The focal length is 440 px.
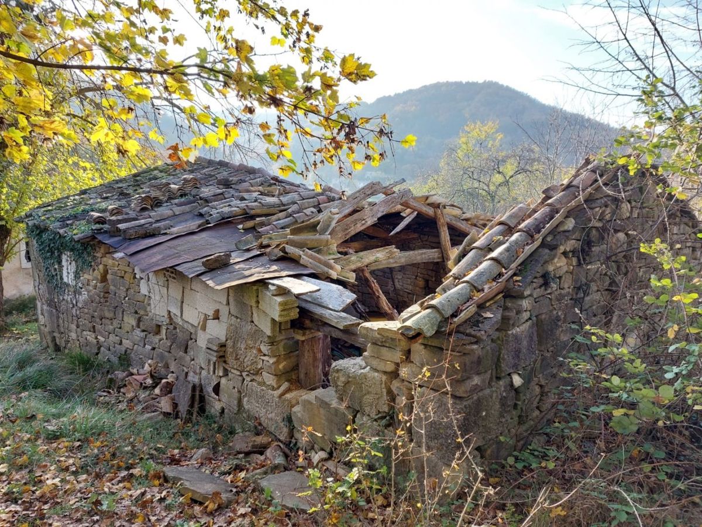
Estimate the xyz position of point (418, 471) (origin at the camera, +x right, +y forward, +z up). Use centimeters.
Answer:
(49, 317, -150)

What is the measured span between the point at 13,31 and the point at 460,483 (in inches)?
144

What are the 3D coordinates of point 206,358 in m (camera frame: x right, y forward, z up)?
(-1.69, 5.15, -1.12)

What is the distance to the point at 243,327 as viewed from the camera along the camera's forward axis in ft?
15.4

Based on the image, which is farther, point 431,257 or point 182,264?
point 431,257

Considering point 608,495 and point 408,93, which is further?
point 408,93

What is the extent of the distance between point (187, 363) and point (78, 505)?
91.7 inches

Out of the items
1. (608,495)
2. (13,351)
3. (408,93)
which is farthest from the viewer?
(408,93)

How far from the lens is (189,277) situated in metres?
5.08

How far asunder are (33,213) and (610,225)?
387 inches

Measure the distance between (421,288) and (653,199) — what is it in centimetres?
388

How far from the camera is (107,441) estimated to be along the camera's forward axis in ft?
14.4

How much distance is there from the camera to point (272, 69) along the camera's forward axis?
7.64 feet

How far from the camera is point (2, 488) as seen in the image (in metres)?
3.37

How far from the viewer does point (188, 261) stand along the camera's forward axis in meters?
4.93

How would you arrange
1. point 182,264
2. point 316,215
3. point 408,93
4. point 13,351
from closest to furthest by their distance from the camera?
point 182,264
point 316,215
point 13,351
point 408,93

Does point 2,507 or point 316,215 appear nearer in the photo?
point 2,507

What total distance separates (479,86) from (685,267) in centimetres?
5557

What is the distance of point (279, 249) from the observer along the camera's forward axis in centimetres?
485

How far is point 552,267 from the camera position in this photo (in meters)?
3.68

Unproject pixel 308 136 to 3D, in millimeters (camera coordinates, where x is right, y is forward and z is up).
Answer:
(-287, 2930, 849)

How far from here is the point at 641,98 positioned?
3760mm

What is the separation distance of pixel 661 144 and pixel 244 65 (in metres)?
3.15
